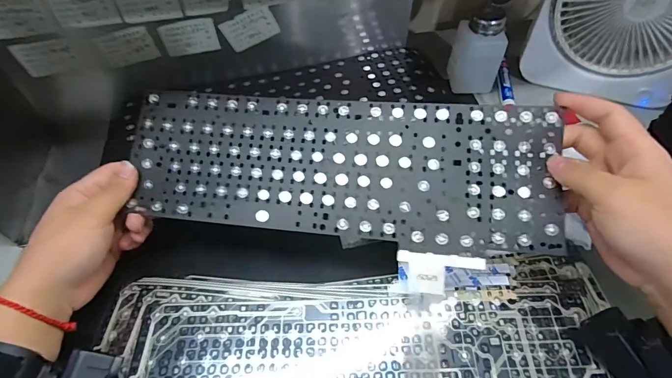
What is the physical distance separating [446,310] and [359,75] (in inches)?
11.69

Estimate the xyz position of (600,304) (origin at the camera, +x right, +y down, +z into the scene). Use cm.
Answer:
(23.3, 10.2, 33.3)

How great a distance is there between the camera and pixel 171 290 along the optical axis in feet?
1.097

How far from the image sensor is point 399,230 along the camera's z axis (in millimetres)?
306

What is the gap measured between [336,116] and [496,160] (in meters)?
0.140

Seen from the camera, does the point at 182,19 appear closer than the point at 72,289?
No

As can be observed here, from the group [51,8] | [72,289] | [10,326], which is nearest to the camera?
[10,326]

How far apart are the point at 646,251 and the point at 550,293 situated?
9.5 centimetres

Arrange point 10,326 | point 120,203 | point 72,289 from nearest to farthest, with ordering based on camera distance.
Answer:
1. point 10,326
2. point 72,289
3. point 120,203

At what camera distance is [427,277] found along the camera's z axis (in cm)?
29.5

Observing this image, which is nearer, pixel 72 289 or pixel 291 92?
pixel 72 289

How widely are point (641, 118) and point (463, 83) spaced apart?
0.230 m

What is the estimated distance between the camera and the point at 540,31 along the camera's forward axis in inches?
18.42

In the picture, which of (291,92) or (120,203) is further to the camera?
(291,92)

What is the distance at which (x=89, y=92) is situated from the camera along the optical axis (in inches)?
20.72

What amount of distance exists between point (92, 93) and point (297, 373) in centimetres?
48.3

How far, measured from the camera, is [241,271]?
0.370 meters

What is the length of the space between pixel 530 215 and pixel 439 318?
10.9 cm

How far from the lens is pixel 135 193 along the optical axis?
1.108 feet

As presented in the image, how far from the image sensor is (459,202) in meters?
0.305

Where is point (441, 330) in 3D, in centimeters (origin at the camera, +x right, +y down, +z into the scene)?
(8.5, 11.4, 30.4)

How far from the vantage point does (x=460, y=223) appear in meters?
0.301

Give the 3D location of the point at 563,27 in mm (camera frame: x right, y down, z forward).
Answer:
(275, -195, 455)
